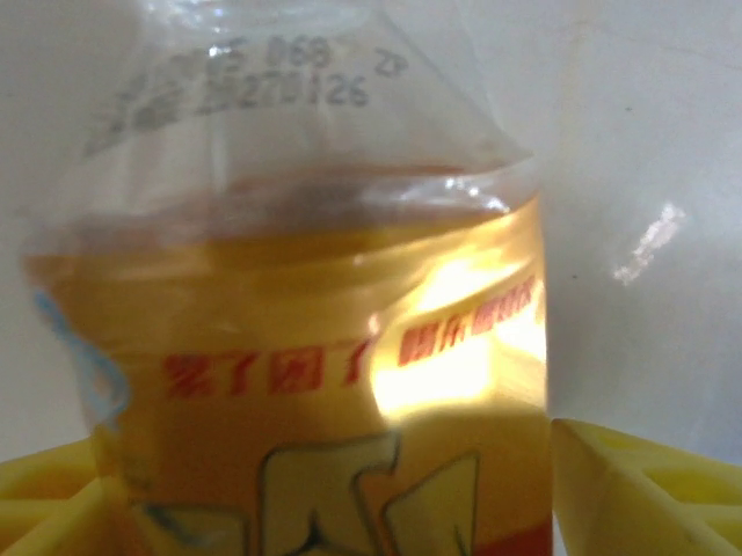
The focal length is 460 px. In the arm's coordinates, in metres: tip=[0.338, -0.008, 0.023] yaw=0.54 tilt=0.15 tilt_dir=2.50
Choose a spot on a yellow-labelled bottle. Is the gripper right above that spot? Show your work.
Yellow-labelled bottle: pixel (314, 349)
Where the gripper would land: (377, 419)
Gap right in the image ≈ -0.006 m
Gap up in the image ≈ 0.036 m
Image right, in the arm's axes = (cos(yaw), sin(yaw)) = (cos(0.54), sin(0.54)) = (0.858, 0.514)
Image up, in the arm's axes = (-sin(yaw), cos(yaw)) = (-0.514, 0.858)
Move = gap right * image right + gap up * image up = -0.006 * (0.858, 0.514) + 0.036 * (-0.514, 0.858) = (-0.024, 0.028) m
Goal = tip + move = (0.338, -0.008) + (-0.024, 0.028) = (0.314, 0.020) m
Length of the move = sqrt((-0.024)^2 + 0.028^2) = 0.037 m
Lined up (within 0.02 m)? 0.037 >= 0.02, so no
